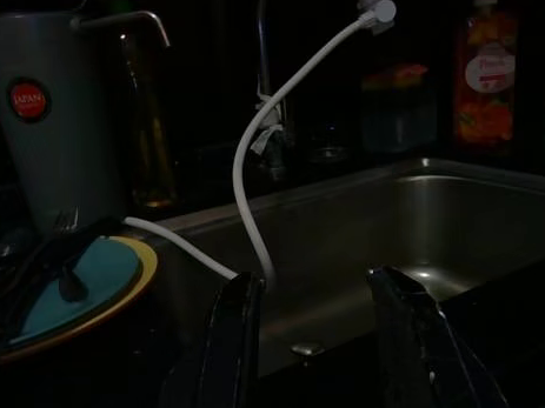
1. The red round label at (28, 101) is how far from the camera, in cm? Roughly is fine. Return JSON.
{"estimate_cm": 50}
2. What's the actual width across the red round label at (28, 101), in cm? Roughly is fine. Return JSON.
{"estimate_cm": 4}
